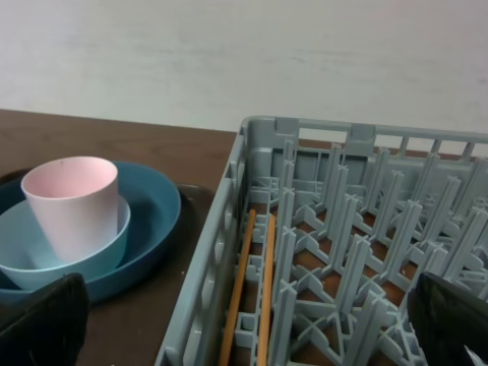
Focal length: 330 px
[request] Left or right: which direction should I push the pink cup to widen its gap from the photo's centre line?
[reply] left
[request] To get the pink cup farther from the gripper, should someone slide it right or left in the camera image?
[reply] left
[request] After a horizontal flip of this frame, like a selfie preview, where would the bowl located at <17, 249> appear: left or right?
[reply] right
